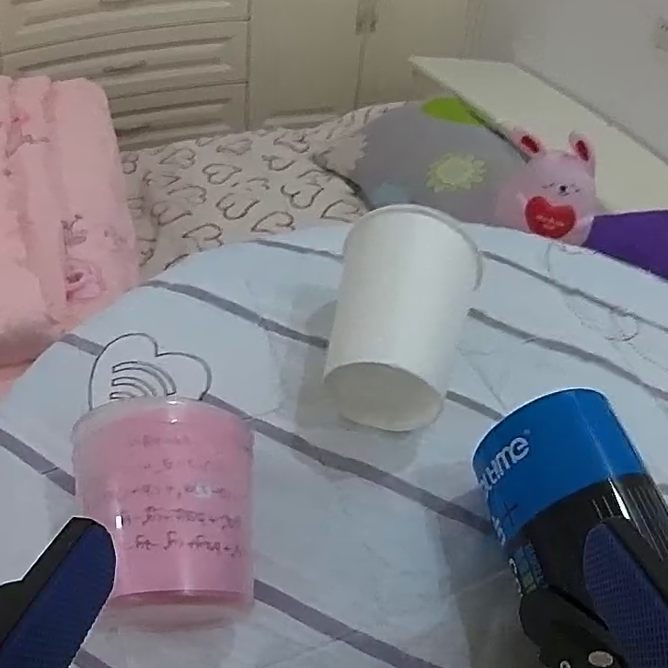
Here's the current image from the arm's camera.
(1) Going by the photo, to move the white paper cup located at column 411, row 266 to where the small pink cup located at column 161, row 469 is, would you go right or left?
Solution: Left
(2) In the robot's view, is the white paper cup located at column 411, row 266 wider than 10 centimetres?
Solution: No
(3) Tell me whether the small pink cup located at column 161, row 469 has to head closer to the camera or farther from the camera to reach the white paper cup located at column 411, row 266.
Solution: Farther
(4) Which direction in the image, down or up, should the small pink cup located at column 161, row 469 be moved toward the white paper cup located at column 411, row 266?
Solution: Up
